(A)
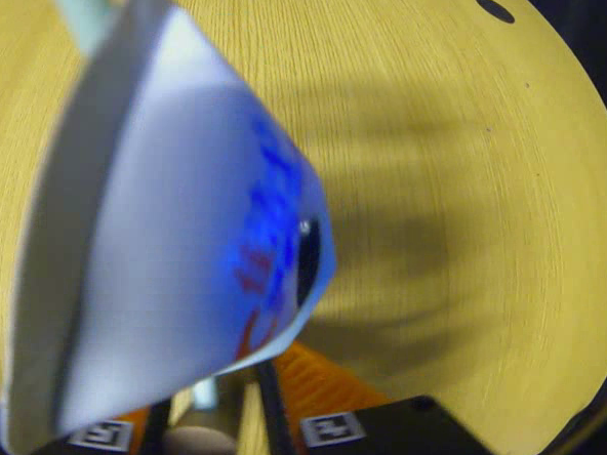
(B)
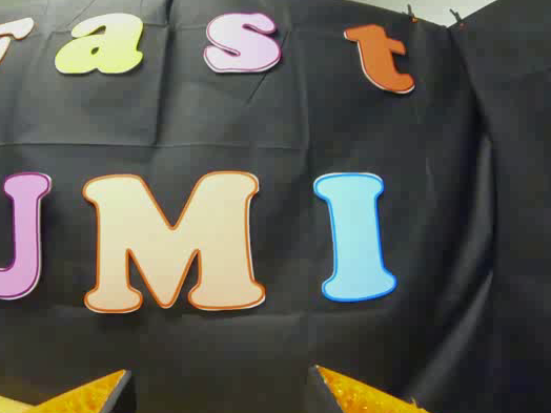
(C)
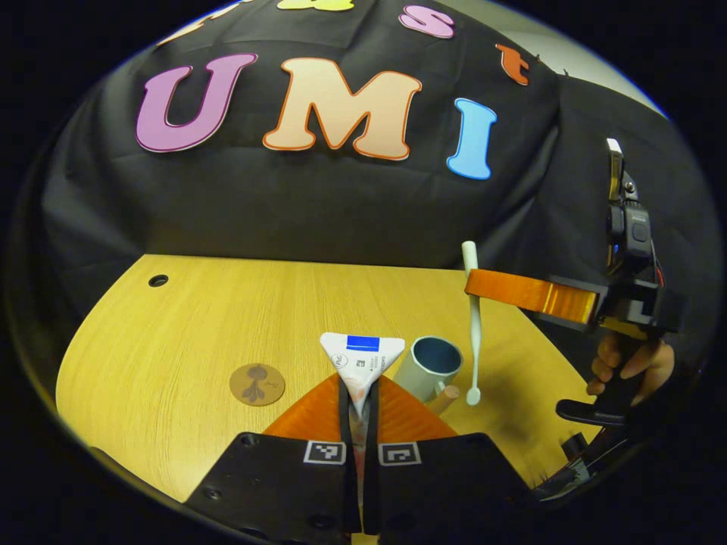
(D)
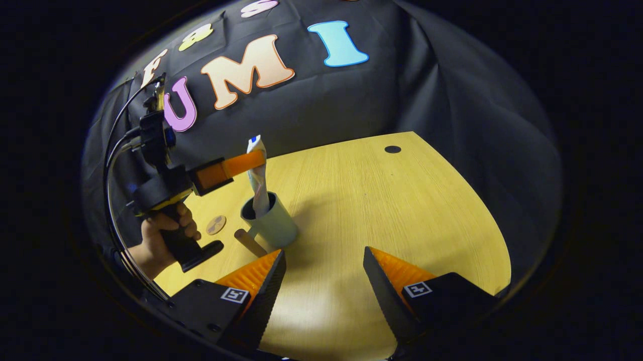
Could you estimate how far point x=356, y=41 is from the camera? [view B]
30.2 in
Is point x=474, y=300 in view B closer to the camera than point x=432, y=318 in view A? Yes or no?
no
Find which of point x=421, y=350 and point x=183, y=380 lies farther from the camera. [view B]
point x=421, y=350
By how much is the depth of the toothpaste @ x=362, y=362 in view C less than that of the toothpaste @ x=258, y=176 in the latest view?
4.1 in
